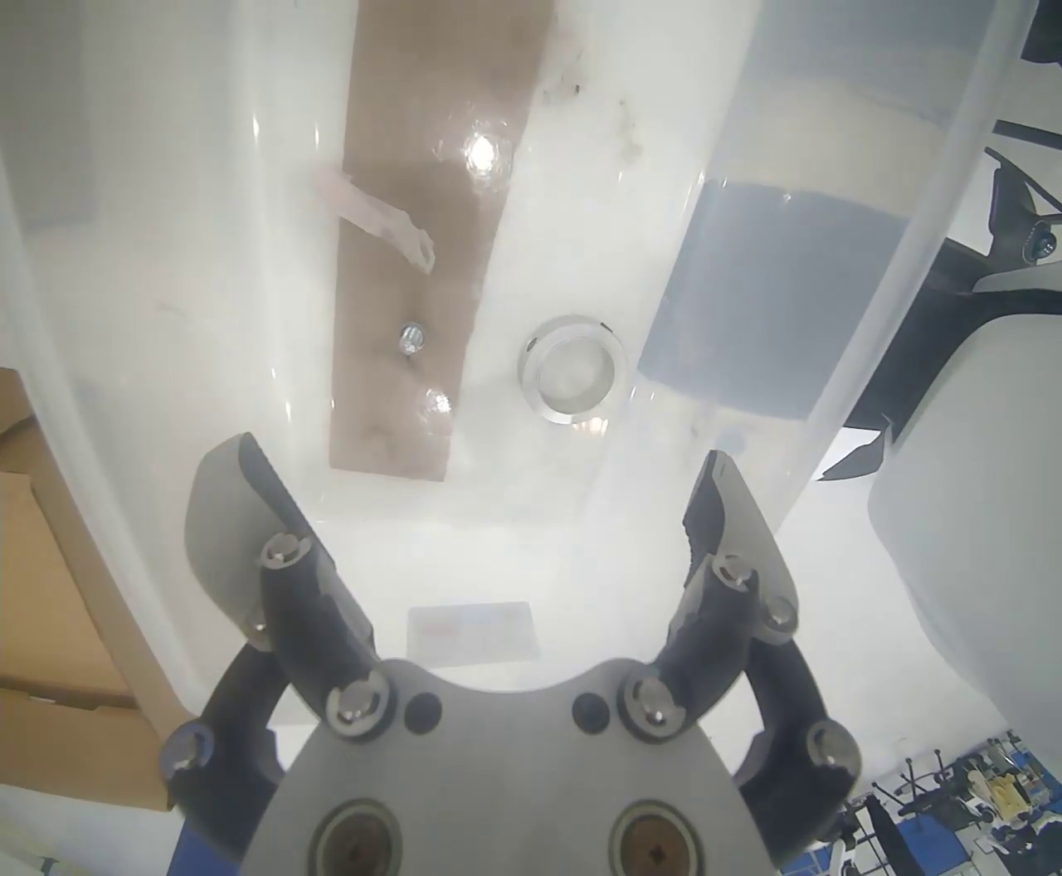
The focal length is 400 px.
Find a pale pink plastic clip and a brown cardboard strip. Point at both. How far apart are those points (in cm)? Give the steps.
Pale pink plastic clip: pixel (383, 221), depth ~ 15.5 cm
Brown cardboard strip: pixel (431, 207), depth ~ 15.4 cm
Difference across the image ~ 2.0 cm
Depth difference = 15.5 - 15.4 = 0.1 cm
Straight-line distance = sqrt(difference across the image**2 + depth difference**2) = sqrt(2.0**2 + 0.1**2) = 2.0 cm
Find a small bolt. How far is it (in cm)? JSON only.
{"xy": [410, 339], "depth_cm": 17.7}
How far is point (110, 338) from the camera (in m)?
0.16
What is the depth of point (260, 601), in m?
0.08
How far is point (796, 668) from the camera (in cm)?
7.5
